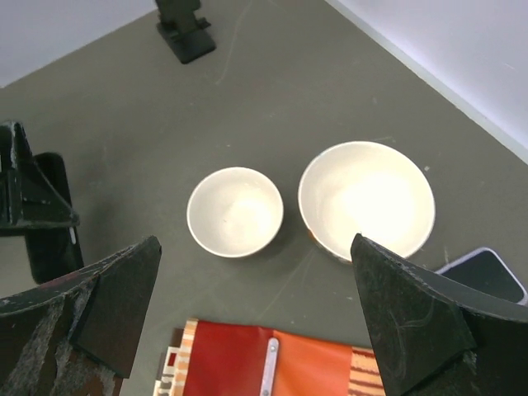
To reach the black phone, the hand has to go right.
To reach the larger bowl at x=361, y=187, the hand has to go right.
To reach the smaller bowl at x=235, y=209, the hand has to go left.
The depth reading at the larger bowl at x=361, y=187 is 0.435 meters.
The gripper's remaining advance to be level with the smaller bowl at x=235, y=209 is 0.192 meters.
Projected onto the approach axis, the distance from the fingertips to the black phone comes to 0.107 meters.
